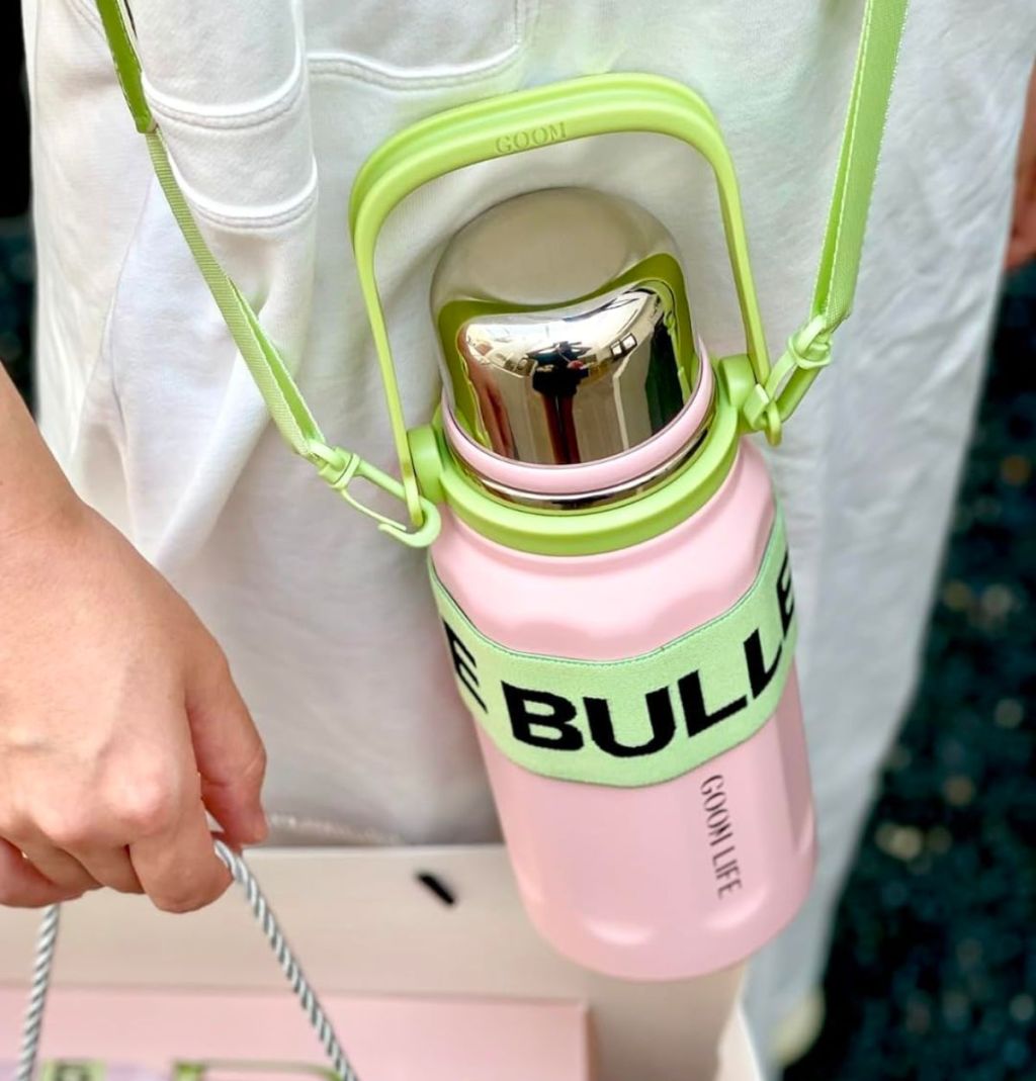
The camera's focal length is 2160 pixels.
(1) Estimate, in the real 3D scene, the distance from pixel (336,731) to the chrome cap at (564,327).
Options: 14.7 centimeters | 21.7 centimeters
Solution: 21.7 centimeters
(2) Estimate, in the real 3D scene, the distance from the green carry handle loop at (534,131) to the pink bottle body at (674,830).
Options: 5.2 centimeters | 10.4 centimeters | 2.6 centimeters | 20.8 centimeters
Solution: 20.8 centimeters
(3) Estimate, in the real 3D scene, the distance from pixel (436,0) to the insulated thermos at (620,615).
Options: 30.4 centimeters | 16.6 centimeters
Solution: 16.6 centimeters
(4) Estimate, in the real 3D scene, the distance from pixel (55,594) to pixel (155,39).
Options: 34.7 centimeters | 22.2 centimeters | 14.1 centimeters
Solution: 14.1 centimeters
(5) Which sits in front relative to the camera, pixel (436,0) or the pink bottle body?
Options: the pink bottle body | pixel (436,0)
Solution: pixel (436,0)
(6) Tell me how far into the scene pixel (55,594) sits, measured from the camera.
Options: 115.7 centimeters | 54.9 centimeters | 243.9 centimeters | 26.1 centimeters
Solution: 54.9 centimeters
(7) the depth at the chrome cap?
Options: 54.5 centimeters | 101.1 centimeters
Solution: 54.5 centimeters
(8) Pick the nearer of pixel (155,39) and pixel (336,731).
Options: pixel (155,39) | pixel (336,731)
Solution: pixel (155,39)
